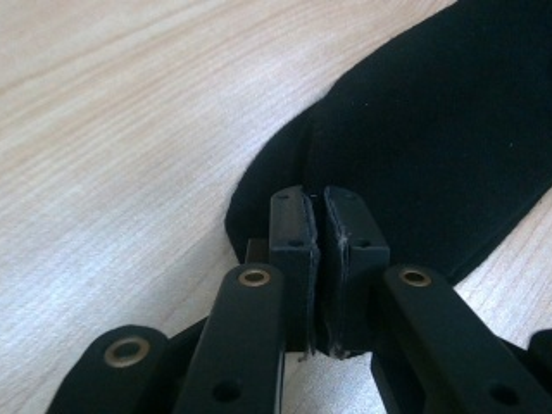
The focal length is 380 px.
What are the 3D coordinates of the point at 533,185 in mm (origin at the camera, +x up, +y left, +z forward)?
(8, -99, 142)

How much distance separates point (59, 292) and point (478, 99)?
17.0 cm

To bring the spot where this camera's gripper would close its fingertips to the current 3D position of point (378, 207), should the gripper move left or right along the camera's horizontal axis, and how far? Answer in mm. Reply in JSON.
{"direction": "right", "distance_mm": 22}

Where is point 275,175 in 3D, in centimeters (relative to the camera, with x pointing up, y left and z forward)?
(1.0, 0.0, 11.6)

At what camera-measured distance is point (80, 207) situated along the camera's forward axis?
122 millimetres

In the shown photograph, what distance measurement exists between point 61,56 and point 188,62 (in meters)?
0.048

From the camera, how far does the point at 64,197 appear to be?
122mm

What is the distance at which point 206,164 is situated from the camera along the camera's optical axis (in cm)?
13.2

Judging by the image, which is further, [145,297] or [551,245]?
[551,245]

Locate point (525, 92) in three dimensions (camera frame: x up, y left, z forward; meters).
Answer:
(0.049, -0.106, 0.158)

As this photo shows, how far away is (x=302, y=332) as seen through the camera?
8.0 centimetres

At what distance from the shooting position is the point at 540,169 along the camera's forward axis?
0.145 metres

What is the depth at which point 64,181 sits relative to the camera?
0.408ft

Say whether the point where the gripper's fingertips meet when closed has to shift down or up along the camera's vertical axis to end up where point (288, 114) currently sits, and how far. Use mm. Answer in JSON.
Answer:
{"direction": "up", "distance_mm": 43}

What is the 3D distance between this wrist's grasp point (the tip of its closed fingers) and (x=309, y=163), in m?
0.022

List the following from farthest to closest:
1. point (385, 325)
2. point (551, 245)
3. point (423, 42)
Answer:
1. point (423, 42)
2. point (551, 245)
3. point (385, 325)

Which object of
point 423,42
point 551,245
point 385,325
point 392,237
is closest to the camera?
point 385,325

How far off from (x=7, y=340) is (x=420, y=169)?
0.452ft

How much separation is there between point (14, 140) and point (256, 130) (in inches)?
3.28

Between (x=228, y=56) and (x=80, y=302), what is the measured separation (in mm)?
105

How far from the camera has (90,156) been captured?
0.129 meters

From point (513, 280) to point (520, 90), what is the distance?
83 mm

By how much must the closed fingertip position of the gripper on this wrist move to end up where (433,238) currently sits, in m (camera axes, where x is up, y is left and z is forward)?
(-0.002, -0.038, 0.001)

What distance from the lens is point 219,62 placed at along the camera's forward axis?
0.149 meters

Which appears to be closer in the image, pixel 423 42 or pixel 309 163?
pixel 309 163

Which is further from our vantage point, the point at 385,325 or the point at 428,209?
the point at 428,209

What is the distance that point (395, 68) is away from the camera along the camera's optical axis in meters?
0.147
